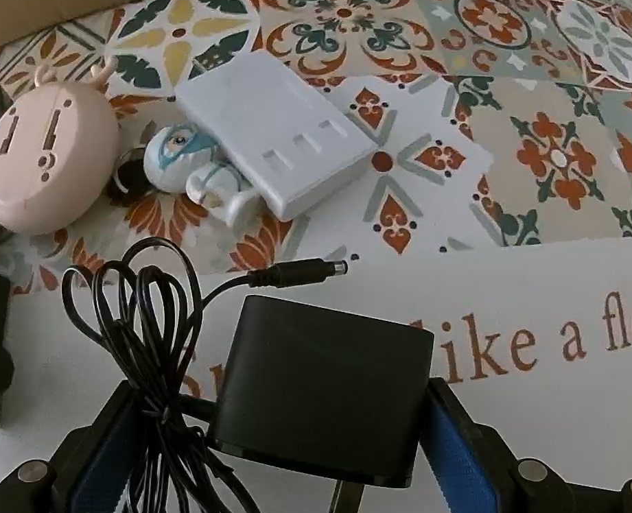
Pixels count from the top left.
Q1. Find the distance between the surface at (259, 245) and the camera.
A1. 6.3 inches

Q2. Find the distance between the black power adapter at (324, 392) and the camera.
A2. 3.8 inches

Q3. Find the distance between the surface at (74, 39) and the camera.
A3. 8.0 inches

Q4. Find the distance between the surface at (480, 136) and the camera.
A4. 7.0 inches

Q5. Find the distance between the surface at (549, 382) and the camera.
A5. 5.7 inches

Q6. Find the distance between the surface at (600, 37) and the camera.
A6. 8.3 inches

